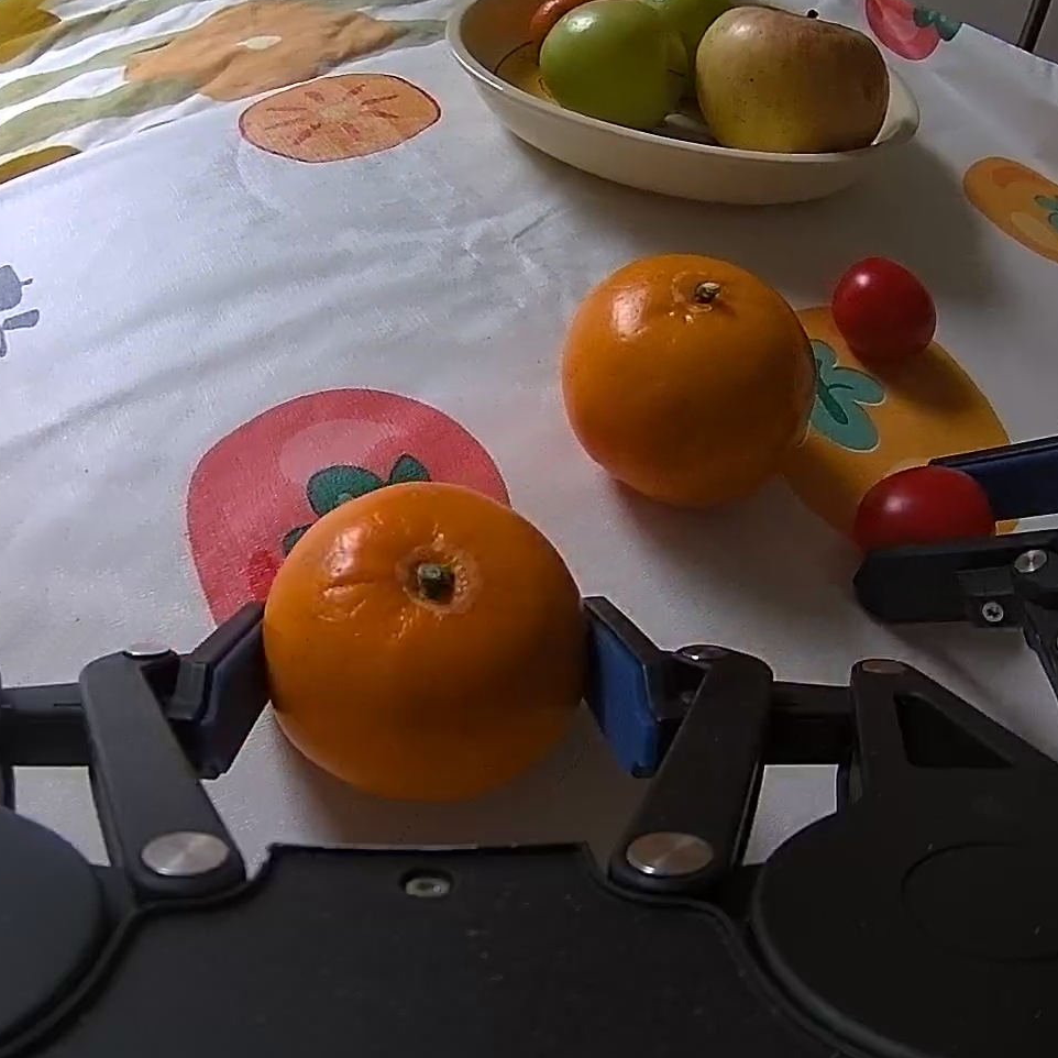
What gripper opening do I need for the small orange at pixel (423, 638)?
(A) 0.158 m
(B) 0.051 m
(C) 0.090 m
B
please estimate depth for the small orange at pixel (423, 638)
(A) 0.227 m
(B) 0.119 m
B
